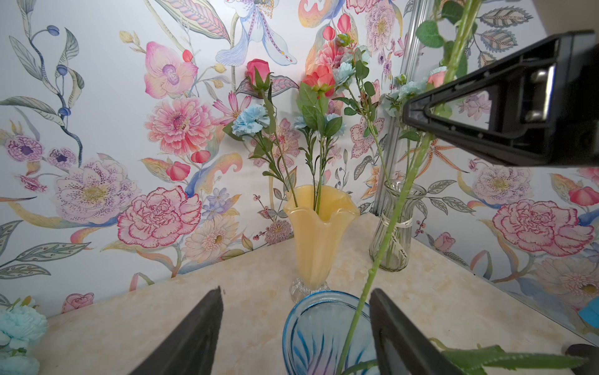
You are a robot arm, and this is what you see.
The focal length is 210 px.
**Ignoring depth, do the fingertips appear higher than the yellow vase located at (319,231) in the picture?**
No

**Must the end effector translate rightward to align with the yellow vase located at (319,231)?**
Yes

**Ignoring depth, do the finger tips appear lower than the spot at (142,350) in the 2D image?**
No

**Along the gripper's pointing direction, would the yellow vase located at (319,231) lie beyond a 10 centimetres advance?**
Yes

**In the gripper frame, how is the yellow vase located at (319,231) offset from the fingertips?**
1.5 inches right; 5.5 inches down; 8.7 inches forward

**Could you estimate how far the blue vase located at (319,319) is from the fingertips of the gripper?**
5.1 inches

